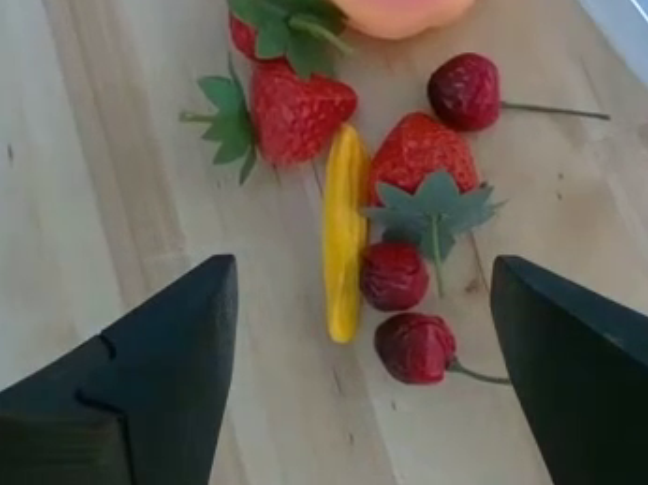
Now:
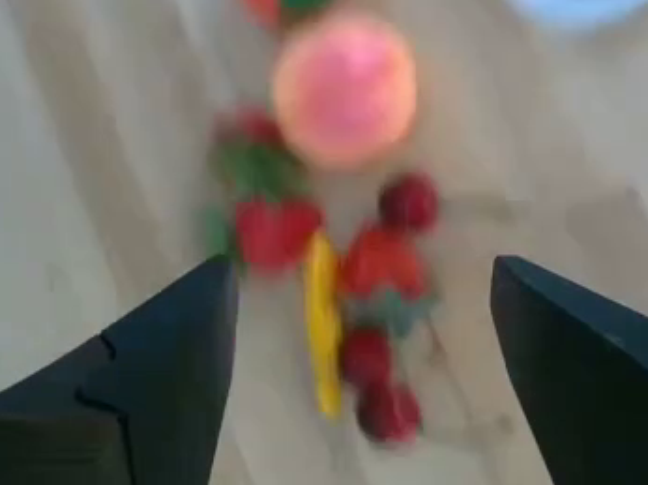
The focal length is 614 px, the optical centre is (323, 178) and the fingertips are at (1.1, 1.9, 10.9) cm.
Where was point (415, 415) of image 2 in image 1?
[446, 356]
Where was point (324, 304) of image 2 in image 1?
[349, 204]
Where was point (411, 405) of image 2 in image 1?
[442, 344]
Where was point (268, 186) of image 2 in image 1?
[297, 54]
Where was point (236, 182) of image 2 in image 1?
[259, 35]
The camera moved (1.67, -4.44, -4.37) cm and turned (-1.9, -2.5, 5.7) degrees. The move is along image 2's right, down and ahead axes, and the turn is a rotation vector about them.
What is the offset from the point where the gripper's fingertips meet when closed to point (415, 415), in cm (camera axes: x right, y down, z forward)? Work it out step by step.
Match in image 1: (446, 356)
Lens distortion: small
With the camera's turn undone = (446, 356) rotated by (1.9, 2.5, -5.7) degrees = (489, 321)
Disparity in y = 321 - 415 = -94 px
Pixels from centre = 321 - 178 = 143 px
Depth = (focal length · move down - pixels from centre · move ahead) / disparity = (614 · (-4.44) - 143 · (-4.37)) / (-94) = (-2726.16 - (-624.91)) / (-94) = -2101.25 / (-94) = 22.4 cm
Right of the camera = (x - centre x) · depth / focal length = (415 - 323) · 22.4 / 614 = 3.4 cm
Down from the camera = (y - centre y) · depth / focal length = (415 - 178) · 22.4 / 614 = 8.6 cm
Offset = (right, down, depth) - fingertips = (3.4, 8.6, 22.4) - (1.1, 1.9, 10.9) = (2.3, 6.7, 11.5) cm
Between the fingers? no
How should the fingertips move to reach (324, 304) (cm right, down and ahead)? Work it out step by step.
Match in image 1: (349, 204)
Lens distortion: small
With the camera's turn undone = (349, 204) rotated by (1.9, 2.5, -5.7) degrees = (377, 180)
Disparity in y = 180 - 304 = -124 px
Pixels from centre = 180 - 178 = 2 px
Depth = (focal length · move down - pixels from centre · move ahead) / disparity = (614 · (-4.44) - 2 · (-4.37)) / (-124) = (-2726.16 - (-8.74)) / (-124) = -2717.42 / (-124) = 21.9 cm
Right of the camera = (x - centre x) · depth / focal length = (324 - 323) · 21.9 / 614 = 0.0 cm
Down from the camera = (y - centre y) · depth / focal length = (304 - 178) · 21.9 / 614 = 4.5 cm
Offset = (right, down, depth) - fingertips = (0.0, 4.5, 21.9) - (1.1, 1.9, 10.9) = (-1.1, 2.6, 11.0) cm
Between the fingers? no
